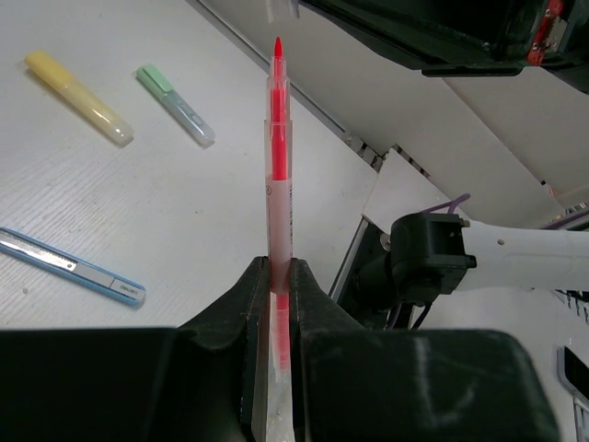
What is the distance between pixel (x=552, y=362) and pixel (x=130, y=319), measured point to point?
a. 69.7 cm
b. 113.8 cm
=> a
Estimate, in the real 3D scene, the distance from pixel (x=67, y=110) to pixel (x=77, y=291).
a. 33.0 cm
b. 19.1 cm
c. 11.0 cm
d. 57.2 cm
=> b
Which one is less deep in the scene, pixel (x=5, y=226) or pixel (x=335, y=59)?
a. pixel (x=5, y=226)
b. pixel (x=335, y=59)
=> a
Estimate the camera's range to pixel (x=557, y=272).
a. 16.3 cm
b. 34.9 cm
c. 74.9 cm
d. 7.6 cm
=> b
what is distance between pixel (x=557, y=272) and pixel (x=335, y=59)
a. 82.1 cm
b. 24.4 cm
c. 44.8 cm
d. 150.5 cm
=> c
